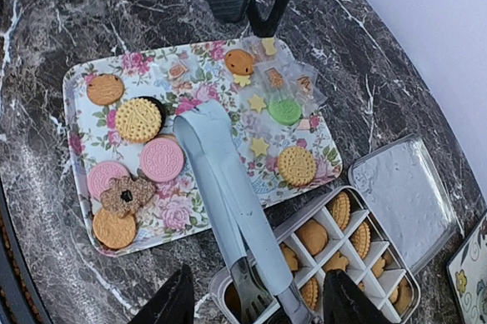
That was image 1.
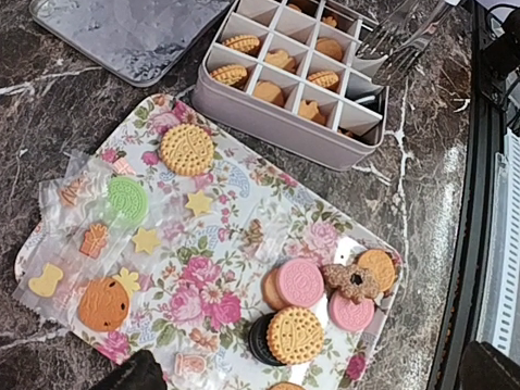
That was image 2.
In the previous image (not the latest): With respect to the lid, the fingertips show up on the left side of the frame.
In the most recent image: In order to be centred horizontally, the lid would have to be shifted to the right.
